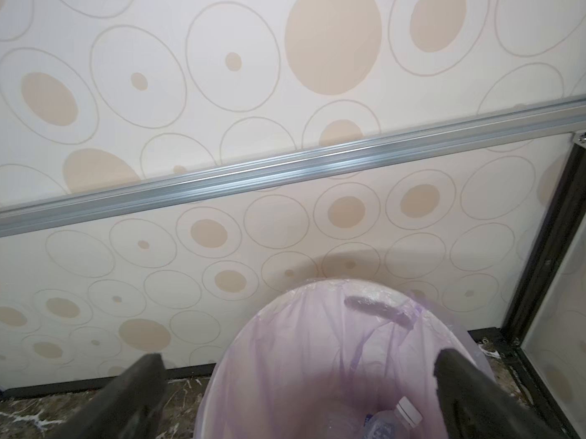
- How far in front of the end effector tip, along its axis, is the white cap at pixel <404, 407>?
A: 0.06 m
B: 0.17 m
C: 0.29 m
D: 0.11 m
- B
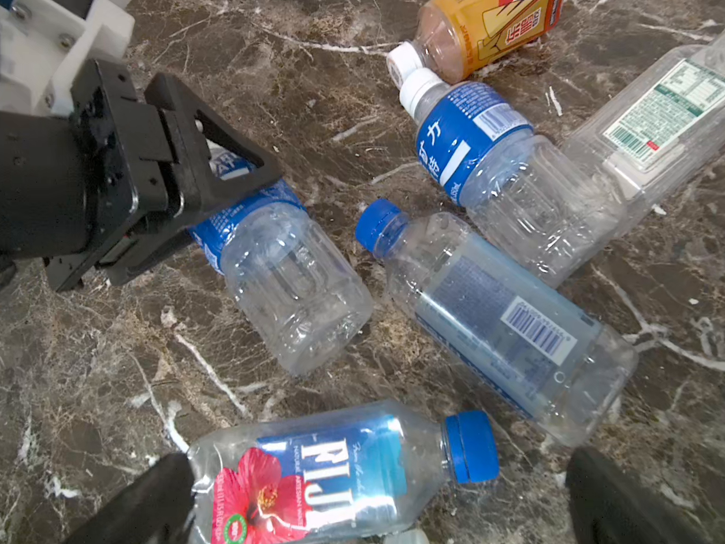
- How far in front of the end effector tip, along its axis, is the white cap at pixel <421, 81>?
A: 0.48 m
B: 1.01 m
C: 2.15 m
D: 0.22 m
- D
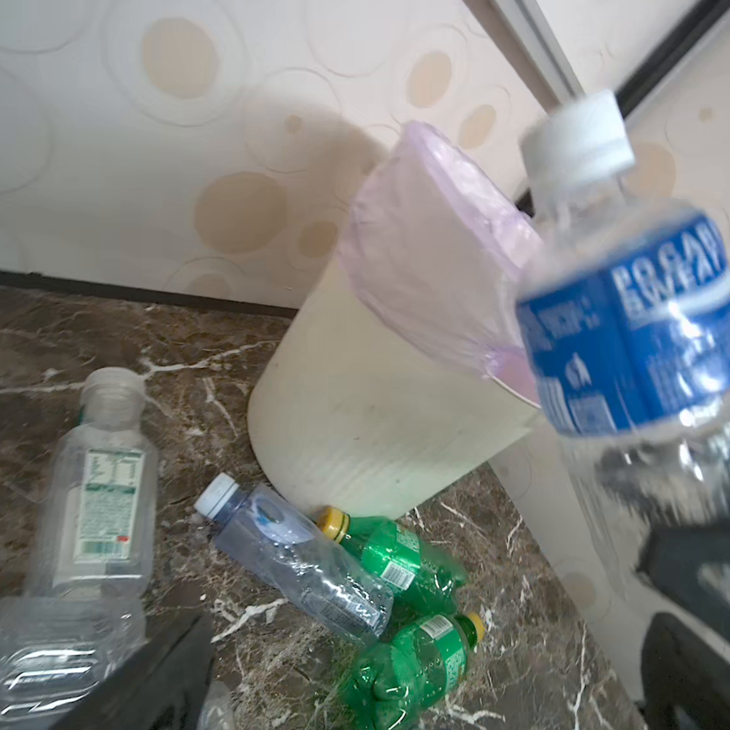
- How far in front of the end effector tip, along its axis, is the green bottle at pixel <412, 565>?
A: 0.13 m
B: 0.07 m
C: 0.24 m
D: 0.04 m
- C
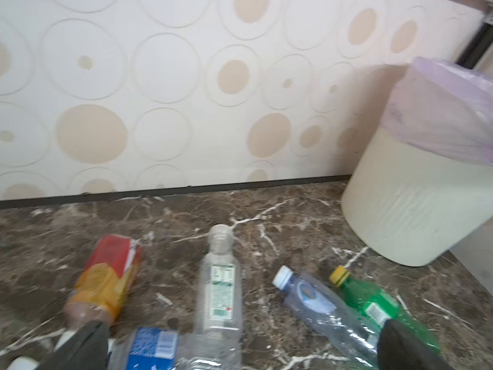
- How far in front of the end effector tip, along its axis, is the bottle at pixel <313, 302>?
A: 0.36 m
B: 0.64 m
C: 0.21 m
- C
